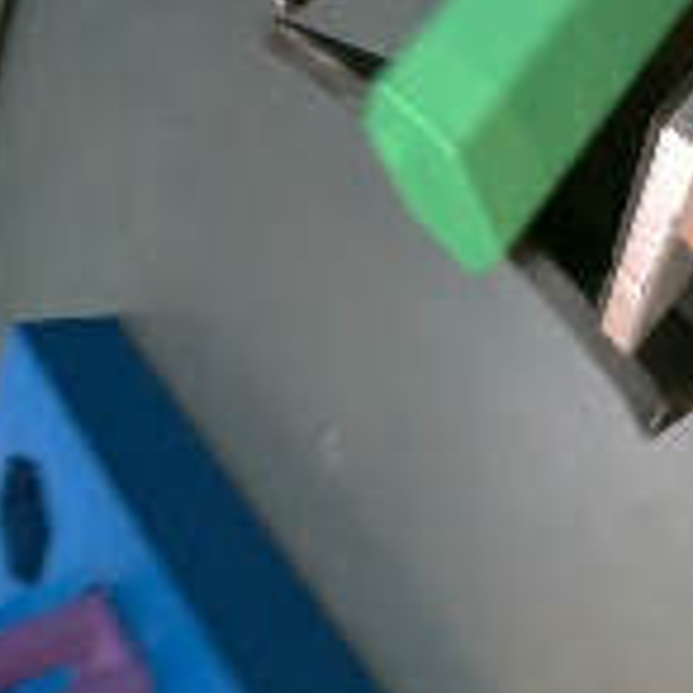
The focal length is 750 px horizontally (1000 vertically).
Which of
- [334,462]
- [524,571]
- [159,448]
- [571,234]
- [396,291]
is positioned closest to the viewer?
[571,234]

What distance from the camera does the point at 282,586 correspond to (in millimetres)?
285

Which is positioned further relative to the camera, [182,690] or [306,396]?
[306,396]

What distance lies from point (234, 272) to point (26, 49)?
183mm

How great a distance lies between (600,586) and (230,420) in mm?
158

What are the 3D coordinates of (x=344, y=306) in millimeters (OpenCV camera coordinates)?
(0, -11, 273)

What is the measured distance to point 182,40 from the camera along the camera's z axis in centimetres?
32.3

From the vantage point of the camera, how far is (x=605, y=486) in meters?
0.216

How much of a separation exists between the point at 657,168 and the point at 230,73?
228 mm

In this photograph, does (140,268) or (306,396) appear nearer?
(306,396)

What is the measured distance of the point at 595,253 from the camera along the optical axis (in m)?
0.187

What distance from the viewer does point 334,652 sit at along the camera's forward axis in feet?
0.897

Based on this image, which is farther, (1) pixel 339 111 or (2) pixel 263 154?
(2) pixel 263 154

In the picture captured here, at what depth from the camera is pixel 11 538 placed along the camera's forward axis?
33.5cm

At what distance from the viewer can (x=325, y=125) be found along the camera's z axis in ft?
0.903

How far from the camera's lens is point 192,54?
319mm

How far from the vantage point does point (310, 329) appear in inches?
11.18

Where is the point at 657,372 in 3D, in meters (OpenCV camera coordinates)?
(0.062, 0.004, 0.143)

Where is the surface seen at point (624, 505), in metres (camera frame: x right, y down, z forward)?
(0.081, 0.035, 0.213)

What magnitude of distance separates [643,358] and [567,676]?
10.9 centimetres

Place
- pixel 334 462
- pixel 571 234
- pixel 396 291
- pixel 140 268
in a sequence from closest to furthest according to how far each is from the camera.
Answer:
pixel 571 234, pixel 396 291, pixel 334 462, pixel 140 268

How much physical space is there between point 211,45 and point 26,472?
0.163 m

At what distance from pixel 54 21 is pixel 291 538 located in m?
0.239
